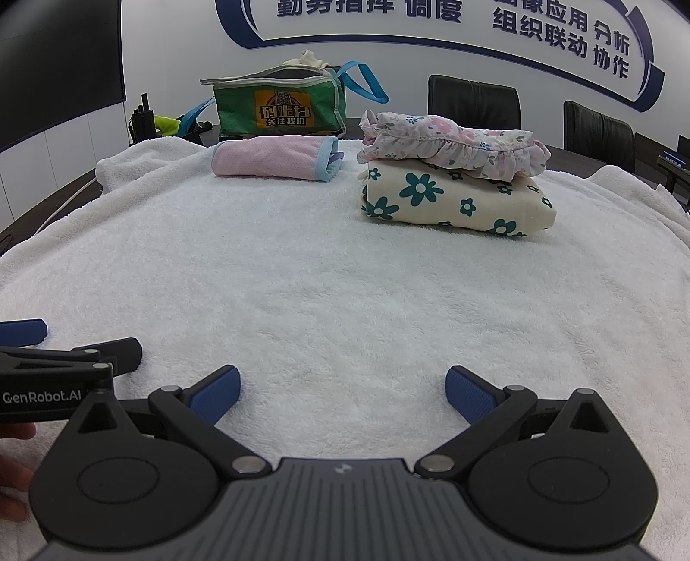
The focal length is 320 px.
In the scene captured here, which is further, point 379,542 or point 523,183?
point 523,183

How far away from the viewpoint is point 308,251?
0.808 feet

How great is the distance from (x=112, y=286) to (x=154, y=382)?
0.122 meters

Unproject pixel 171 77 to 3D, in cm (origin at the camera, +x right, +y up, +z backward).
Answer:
(-150.5, 187.3, -204.6)

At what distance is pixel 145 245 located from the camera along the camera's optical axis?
260mm

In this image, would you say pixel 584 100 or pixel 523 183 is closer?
pixel 523 183

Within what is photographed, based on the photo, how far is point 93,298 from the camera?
7.78 inches

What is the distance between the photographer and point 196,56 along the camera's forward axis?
77.16 inches

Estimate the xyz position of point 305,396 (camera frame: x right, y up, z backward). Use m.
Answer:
(-0.018, -0.049, -0.145)

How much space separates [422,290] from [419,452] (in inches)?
4.41

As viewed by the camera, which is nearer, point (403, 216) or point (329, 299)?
point (329, 299)

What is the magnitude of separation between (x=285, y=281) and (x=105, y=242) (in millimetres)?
228

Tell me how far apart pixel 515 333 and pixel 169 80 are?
3.110 meters

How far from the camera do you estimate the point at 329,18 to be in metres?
1.761

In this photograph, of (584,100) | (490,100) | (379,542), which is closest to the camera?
(379,542)

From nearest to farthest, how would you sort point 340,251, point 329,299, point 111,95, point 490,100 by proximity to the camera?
point 329,299, point 340,251, point 490,100, point 111,95

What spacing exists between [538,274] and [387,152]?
159mm

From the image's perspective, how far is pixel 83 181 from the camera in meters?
0.529

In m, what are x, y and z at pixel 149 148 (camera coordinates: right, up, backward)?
(-0.305, 0.225, -0.401)

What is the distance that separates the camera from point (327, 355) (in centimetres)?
16.5

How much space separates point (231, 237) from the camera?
0.265m

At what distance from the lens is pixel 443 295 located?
20.3 centimetres

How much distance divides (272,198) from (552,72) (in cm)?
278.2
